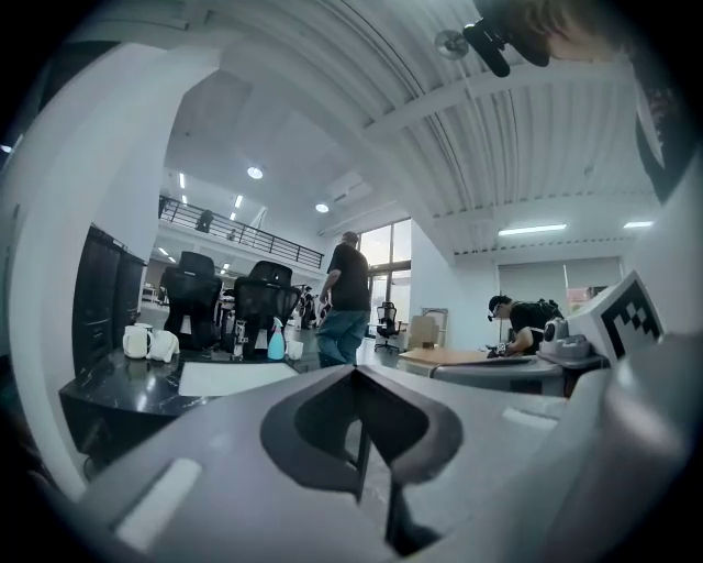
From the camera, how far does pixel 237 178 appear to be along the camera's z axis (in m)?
4.63

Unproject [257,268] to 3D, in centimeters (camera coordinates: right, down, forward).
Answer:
(-70.7, -9.9, 112.9)

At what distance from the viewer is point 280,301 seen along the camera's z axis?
1246mm

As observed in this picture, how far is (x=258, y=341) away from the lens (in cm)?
111.9

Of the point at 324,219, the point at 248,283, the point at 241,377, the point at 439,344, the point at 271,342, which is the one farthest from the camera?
the point at 324,219

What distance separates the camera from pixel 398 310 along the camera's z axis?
5035 millimetres

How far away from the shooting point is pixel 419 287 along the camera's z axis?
454.6cm

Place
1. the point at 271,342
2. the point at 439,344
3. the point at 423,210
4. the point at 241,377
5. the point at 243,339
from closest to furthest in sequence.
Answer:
the point at 241,377 → the point at 243,339 → the point at 271,342 → the point at 423,210 → the point at 439,344

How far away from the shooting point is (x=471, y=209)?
7.261 feet

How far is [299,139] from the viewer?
362.3 cm

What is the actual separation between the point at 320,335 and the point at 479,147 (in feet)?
8.33

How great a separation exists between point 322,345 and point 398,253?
462.8cm

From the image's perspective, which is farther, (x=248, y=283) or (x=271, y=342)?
(x=248, y=283)

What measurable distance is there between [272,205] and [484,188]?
22.336 feet

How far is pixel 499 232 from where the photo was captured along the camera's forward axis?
205.7 cm

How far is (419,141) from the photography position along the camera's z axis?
133.5cm

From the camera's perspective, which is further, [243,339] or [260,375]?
[243,339]

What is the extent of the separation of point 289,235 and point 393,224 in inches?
167.94

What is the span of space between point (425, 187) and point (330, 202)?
4.95m

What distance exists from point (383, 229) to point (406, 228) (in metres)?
0.98

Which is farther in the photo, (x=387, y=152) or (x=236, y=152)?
(x=236, y=152)

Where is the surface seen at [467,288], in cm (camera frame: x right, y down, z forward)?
(288.3, 16.2, 368.6)

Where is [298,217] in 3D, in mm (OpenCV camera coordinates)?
(-2399, -2862, 6803)
